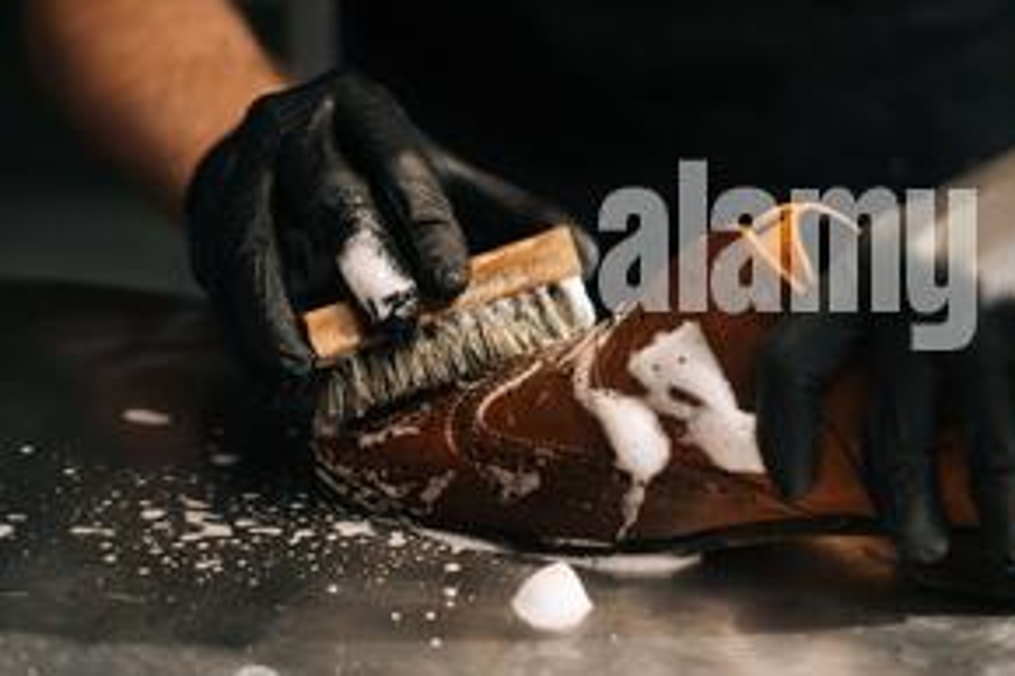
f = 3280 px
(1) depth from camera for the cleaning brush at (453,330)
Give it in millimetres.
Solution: 1141
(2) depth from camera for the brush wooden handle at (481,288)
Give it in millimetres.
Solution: 1144
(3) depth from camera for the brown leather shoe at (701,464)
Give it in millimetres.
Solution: 1090
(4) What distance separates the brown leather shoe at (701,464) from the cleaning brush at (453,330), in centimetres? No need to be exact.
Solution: 11
